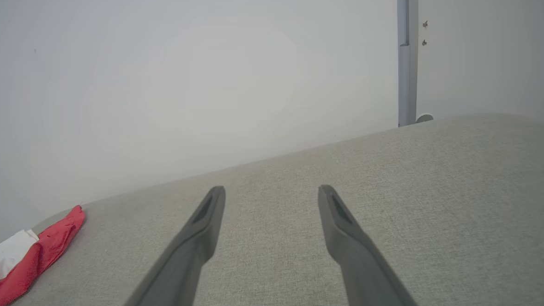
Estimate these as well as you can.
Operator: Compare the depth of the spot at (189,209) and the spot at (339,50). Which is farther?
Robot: The spot at (339,50).
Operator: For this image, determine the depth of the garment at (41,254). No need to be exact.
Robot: About 34 cm.
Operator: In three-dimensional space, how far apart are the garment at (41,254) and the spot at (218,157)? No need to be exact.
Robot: About 38 cm.
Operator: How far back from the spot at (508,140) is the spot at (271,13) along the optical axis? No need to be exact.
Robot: About 16 cm.
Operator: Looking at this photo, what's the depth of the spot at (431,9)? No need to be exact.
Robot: About 44 cm.
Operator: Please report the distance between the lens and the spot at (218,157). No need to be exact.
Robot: About 60 cm.
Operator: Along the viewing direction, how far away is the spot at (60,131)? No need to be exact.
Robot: About 58 cm.
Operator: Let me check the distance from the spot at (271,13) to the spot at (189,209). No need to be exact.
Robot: About 40 cm.
